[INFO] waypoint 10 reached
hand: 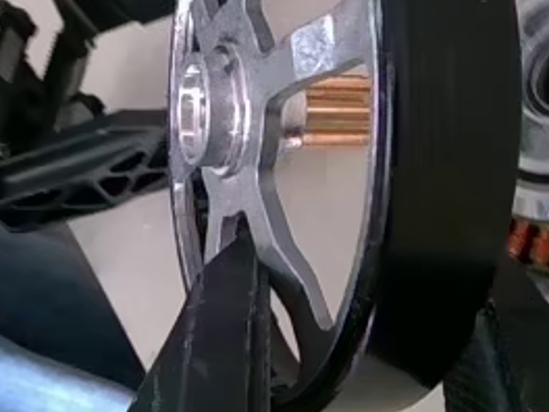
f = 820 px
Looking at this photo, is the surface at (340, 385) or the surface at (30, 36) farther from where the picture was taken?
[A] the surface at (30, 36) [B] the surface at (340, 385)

A

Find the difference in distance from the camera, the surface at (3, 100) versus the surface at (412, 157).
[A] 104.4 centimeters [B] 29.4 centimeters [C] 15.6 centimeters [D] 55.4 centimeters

C

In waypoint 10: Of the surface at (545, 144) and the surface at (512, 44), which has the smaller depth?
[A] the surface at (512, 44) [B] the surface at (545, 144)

A

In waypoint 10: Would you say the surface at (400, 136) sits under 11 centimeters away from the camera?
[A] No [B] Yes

B

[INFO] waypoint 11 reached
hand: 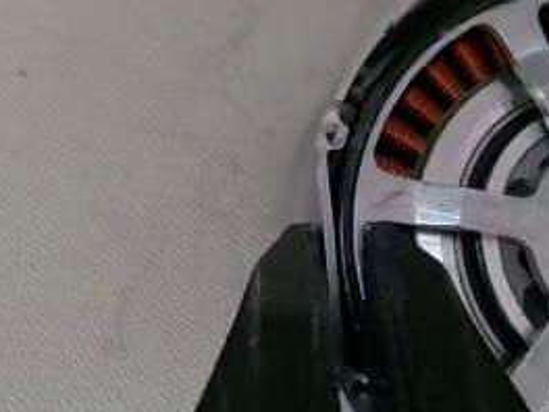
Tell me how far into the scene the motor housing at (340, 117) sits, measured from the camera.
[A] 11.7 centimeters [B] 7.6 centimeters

A

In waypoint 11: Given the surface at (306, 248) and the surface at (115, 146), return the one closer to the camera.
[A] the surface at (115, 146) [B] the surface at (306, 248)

B

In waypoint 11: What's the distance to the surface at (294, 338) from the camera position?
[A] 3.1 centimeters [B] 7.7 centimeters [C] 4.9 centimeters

B

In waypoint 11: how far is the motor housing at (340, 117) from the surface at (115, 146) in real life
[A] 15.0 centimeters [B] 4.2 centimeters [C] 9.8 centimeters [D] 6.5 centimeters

B

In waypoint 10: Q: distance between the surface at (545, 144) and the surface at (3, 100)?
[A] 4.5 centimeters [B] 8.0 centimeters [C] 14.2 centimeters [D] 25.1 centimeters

C

